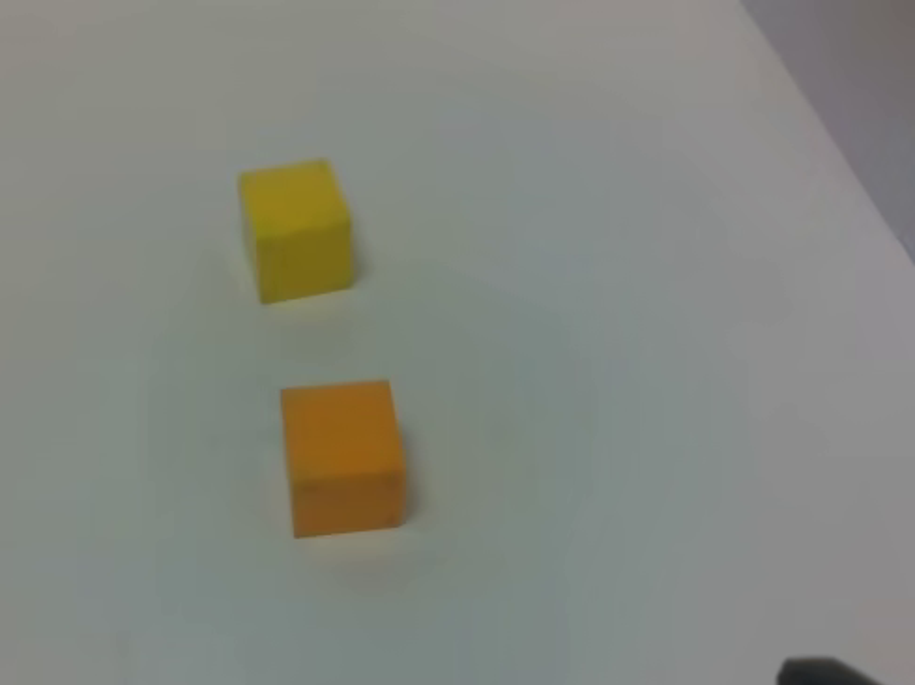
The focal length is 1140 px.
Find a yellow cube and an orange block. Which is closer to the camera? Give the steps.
Yellow cube: pixel (292, 204), depth ≈ 46.8 cm
Orange block: pixel (347, 472), depth ≈ 38.8 cm
Comparison: 38.8 < 46.8
Closer to the camera: orange block
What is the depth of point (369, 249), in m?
0.511
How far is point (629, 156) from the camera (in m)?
0.554
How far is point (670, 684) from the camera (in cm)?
38.0
